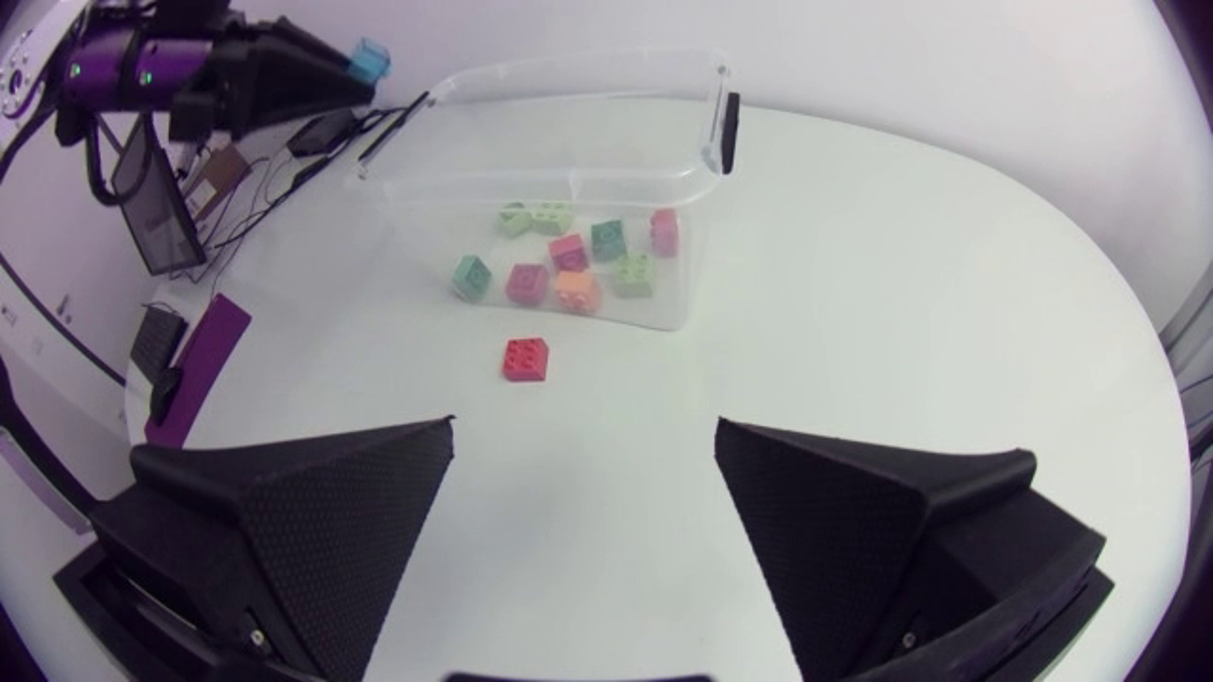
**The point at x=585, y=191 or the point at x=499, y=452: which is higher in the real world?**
point at x=585, y=191

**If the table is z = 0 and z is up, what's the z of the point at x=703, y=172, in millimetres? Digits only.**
168

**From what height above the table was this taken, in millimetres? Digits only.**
304

